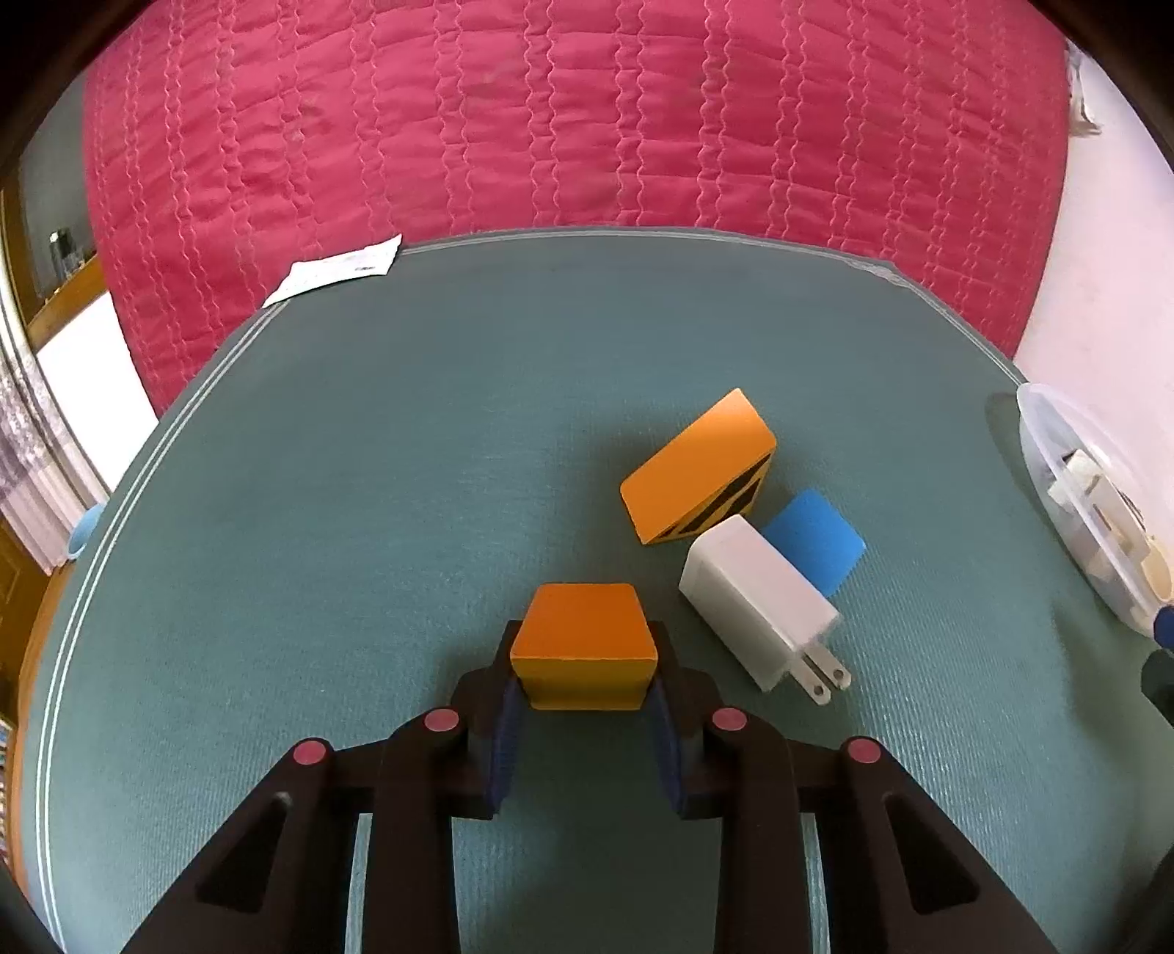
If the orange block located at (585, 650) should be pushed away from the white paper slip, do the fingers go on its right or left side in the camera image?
left
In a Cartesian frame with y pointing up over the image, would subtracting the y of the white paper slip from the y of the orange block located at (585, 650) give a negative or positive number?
negative
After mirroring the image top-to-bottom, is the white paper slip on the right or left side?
left
